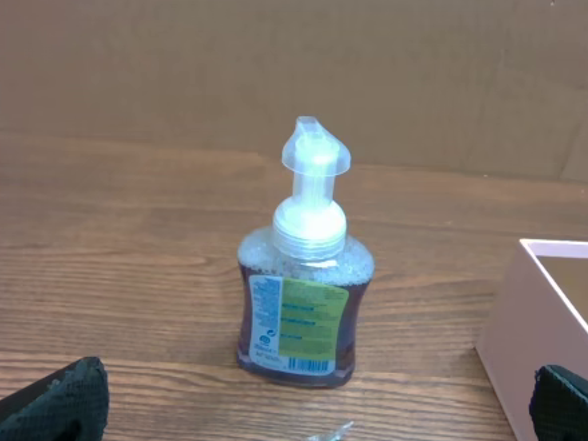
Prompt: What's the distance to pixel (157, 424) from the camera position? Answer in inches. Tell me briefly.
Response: From where the picture was taken, pixel (157, 424) is about 10 in away.

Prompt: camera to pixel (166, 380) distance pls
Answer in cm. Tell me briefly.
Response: The range from the camera to pixel (166, 380) is 29 cm.

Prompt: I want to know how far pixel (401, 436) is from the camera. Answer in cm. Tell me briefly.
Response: Pixel (401, 436) sits 26 cm from the camera.

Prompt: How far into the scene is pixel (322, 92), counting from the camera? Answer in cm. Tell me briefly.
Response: Pixel (322, 92) has a depth from the camera of 57 cm.

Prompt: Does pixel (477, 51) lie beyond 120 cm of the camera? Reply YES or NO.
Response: NO

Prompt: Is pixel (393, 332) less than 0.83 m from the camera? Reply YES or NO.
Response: YES

